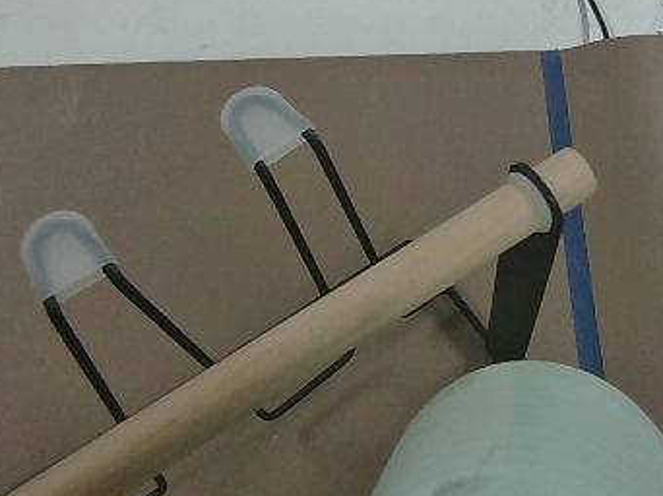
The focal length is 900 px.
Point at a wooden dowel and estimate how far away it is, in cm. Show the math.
Location: (260, 378)
Edge pixels: (178, 387), (210, 438)
Span in pixels = √((210 - 178)² + (438 - 387)²) = 60 px
Actual span ≈ 1.3 cm
Distance from the camera = focal length · actual span / span in pixels = 900 · 1.3 / 60 = 19.5 cm
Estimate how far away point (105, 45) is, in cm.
58.1
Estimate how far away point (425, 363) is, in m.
0.381
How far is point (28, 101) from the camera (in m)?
0.436
